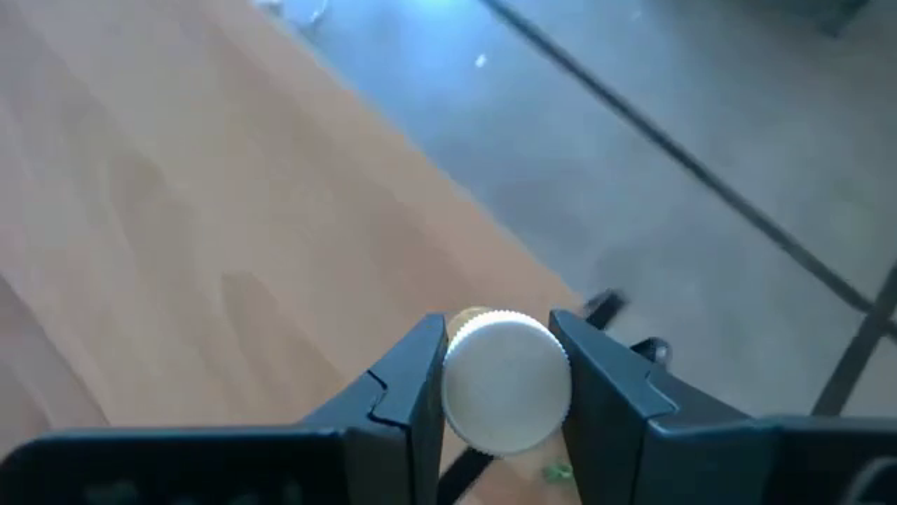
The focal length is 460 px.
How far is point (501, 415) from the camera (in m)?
0.09
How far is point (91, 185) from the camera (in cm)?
22.0
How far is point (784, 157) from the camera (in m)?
1.81
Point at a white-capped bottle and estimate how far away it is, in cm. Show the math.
Location: (505, 382)
Opposite edges: (503, 456), (510, 311)
Span in pixels = √((510 − 503)² + (456 − 311)²) = 145 px
Actual span ≈ 2.7 cm
Depth = focal length × actual span ÷ span in pixels = 460 × 2.7 ÷ 145 = 8.6 cm
